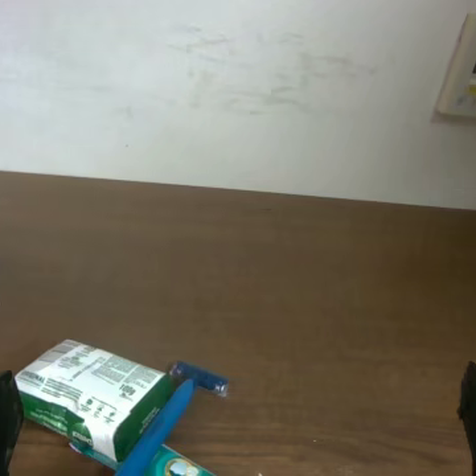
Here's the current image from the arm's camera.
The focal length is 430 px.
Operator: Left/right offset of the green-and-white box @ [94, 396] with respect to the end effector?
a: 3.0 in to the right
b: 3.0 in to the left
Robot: b
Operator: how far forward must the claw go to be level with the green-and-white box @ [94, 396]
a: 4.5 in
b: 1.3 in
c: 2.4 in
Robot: a
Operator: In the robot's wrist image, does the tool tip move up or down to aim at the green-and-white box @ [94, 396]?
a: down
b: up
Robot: a
